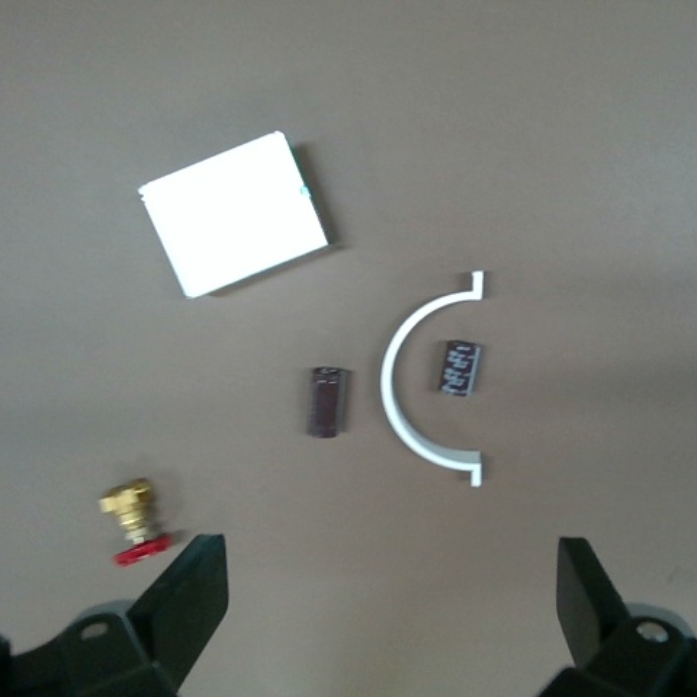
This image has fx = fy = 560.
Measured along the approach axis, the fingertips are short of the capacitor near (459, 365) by 35 cm.
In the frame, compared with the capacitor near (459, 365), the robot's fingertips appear lower.
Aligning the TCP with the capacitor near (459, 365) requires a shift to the right.
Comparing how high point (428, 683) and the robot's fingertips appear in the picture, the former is lower.
